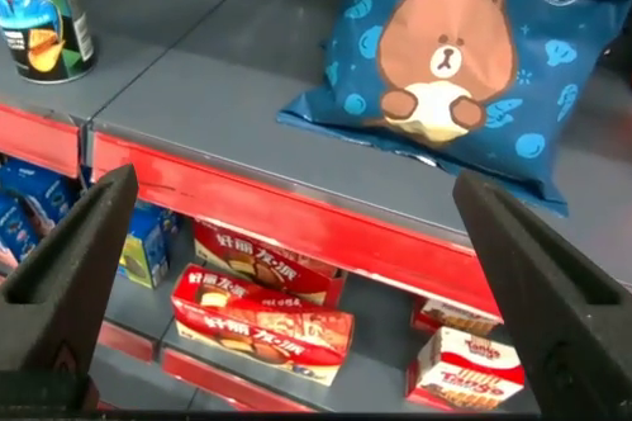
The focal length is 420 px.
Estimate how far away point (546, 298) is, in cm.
8.0
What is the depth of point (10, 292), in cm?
7.6
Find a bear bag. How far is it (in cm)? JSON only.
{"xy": [461, 66], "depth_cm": 24.4}
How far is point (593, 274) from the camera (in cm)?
8.0
